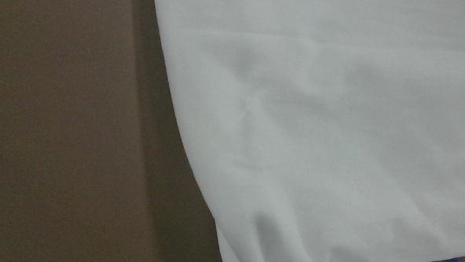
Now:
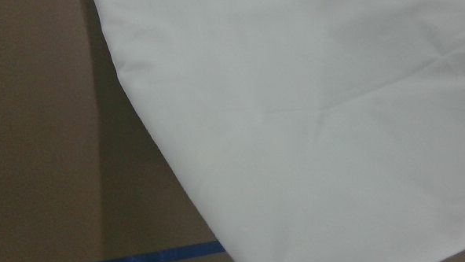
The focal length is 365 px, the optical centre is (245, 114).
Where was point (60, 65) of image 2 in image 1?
[89, 1]
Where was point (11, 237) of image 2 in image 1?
out of view
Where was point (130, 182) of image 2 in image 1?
[168, 195]
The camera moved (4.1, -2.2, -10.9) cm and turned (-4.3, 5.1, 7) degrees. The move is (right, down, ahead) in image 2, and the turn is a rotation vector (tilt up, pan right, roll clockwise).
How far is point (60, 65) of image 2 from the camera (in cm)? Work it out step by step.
In image 1: (89, 1)
Lens distortion: small
Without the rotation = (89, 1) rotated by (4.3, -5.1, -7) degrees = (29, -12)
Parallax in y = -12 - 65 = -77 px
Pixels from centre = -12 - 114 = -126 px
Depth = (focal length * move down - pixels from centre * move ahead) / parallax = (365 * (-2.2) - (-126) * (-10.9)) / (-77) = (-803 - 1373.4) / (-77) = -2176.4 / (-77) = 28.3 cm
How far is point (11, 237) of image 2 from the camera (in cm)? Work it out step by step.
In image 1: out of view, so can't triangulate
Depth ≈ 25.9 cm
